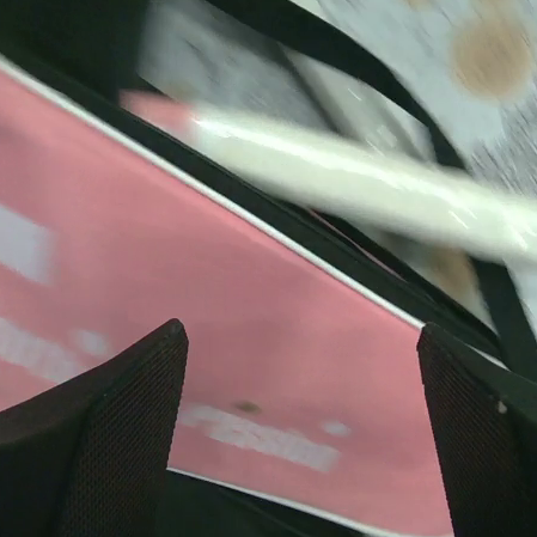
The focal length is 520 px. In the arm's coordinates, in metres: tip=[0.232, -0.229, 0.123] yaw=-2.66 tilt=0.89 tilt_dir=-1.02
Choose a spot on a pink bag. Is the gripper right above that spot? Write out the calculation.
Pink bag: pixel (16, 239)
Where the gripper would land: (316, 318)
Offset right in the image ≈ -0.104 m
Offset up in the image ≈ 0.028 m
Image right, in the arm's axes = (cos(yaw), sin(yaw)) = (cos(-2.66), sin(-2.66)) = (-0.886, -0.463)
Image up, in the arm's axes = (-sin(yaw), cos(yaw)) = (0.463, -0.886)
Move = offset right × image right + offset up × image up = -0.104 × (-0.886, -0.463) + 0.028 × (0.463, -0.886) = (0.105, 0.023) m
Target = tip + move = (0.232, -0.229) + (0.105, 0.023) = (0.337, -0.206) m
Distance to move = √(0.105² + 0.023²) = 0.107 m
Lined up (within 0.02 m)? 0.107 ≥ 0.02, so no
